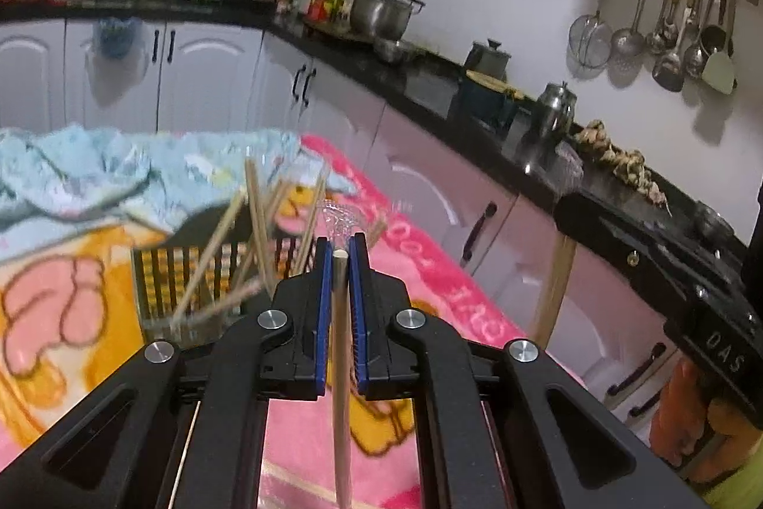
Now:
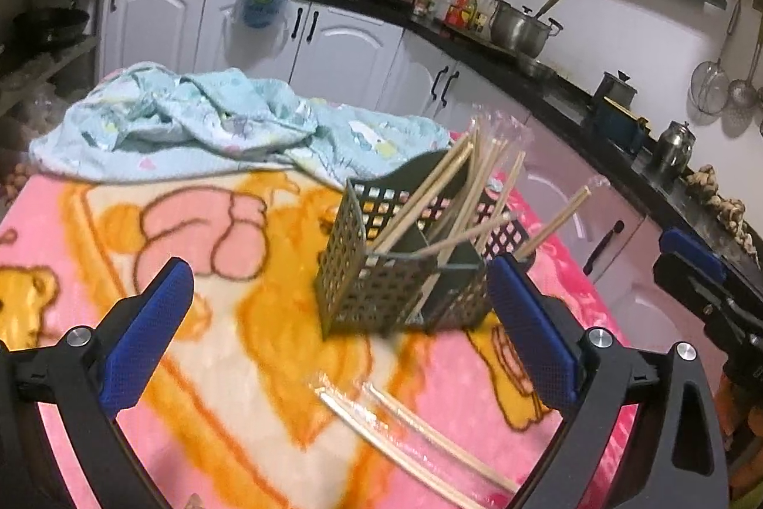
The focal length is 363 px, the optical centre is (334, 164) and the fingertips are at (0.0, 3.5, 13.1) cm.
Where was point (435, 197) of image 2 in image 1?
[223, 246]
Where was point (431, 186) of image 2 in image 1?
[216, 238]
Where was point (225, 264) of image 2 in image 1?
[71, 331]
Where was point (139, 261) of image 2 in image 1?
[6, 342]
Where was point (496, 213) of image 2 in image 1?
[305, 244]
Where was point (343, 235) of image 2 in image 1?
[141, 303]
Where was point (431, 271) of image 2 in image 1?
[219, 330]
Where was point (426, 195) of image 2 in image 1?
[210, 248]
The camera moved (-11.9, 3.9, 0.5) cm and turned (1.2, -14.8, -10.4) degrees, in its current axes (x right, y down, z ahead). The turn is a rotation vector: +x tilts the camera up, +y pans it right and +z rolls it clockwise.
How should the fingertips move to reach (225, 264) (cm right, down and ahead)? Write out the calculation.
In image 1: (71, 331)
Lens distortion: too large to triangulate
Depth by eye ≈ 33.0 cm
Right of the camera ≈ -10.6 cm
Down from the camera ≈ 9.6 cm
From the fingertips = (right, down, depth) − fingertips = (-10.6, 9.6, 33.0) − (0.0, 3.5, 13.1) = (-10.6, 6.1, 19.9) cm
Between the fingers? no
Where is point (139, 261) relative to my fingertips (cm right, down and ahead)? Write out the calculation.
In image 1: (6, 342)
Lens distortion: too large to triangulate
Depth by eye ≈ 29.5 cm
Right of the camera ≈ -18.2 cm
Down from the camera ≈ 9.0 cm
From the fingertips = (right, down, depth) − fingertips = (-18.2, 9.0, 29.5) − (0.0, 3.5, 13.1) = (-18.2, 5.5, 16.4) cm
Between the fingers? no
